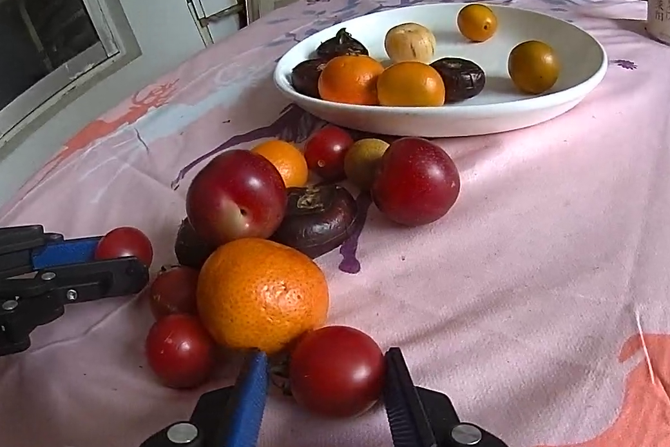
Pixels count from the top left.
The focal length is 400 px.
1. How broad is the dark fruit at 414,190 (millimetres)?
Maybe 36 millimetres.
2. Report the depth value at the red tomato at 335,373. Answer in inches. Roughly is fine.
4 inches.
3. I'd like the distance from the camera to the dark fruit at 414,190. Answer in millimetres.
159 millimetres or so.
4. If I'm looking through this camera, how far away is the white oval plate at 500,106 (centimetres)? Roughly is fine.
It's roughly 17 centimetres from the lens.
